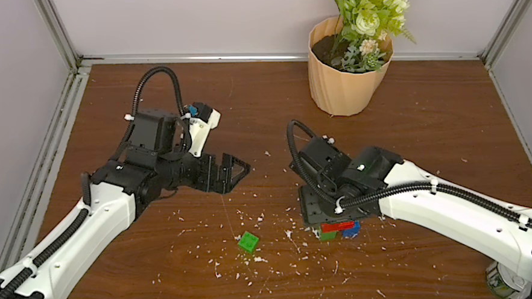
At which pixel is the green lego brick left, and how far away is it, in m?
(248, 242), 0.884 m
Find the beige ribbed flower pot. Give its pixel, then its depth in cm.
(338, 93), 100.9 cm
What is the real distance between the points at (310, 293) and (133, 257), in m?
0.361
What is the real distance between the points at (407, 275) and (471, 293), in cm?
11.6
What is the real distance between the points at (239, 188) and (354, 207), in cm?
43.5
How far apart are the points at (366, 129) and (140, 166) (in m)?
0.629
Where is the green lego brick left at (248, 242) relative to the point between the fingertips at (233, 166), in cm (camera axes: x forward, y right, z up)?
5.8, 2.8, -16.3
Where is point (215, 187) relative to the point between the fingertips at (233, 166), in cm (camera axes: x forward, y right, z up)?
-9.4, -2.7, -2.2
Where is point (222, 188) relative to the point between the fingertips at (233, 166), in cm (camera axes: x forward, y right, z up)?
-10.1, -1.3, -2.2
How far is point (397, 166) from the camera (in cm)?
56.4
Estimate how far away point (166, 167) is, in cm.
69.5
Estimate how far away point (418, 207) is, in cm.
52.2
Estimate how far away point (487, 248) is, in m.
0.481
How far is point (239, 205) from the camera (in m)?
0.951
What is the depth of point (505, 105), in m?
1.191
